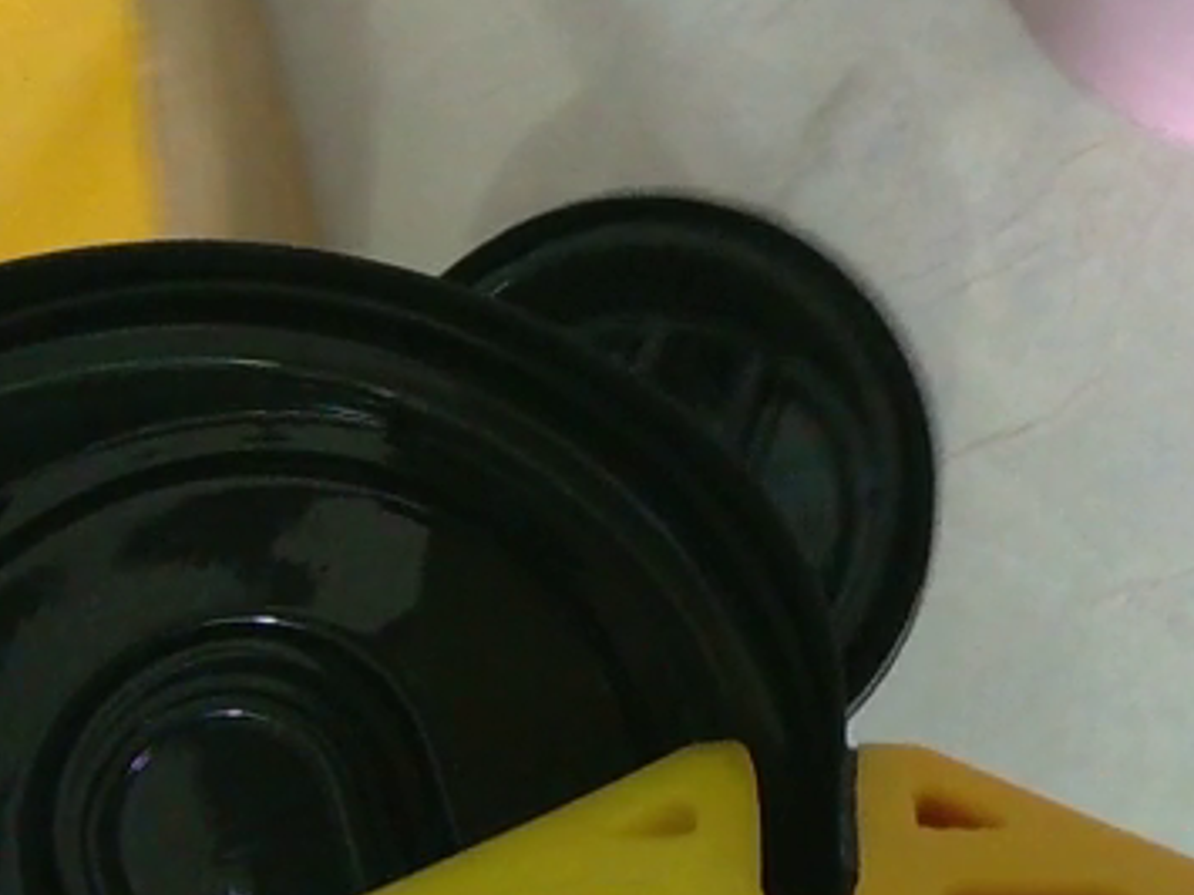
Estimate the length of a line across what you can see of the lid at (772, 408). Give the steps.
Real size ≈ 7.5 cm
Edges: (583, 206), (924, 570)
Size in the image = √((924 - 583)² + (570 - 206)²) = 499 px
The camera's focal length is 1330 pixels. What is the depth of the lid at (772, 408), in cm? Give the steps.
Depth = focal length · real size / size in the image = 1330 · 7.5 / 499 = 20.0 cm
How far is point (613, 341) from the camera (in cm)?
20.8
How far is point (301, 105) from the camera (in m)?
0.252
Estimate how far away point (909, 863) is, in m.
0.072
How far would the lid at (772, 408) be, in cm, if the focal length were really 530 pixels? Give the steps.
Depth = focal length · real size / size in the image = 530 · 7.5 / 499 = 8.0 cm
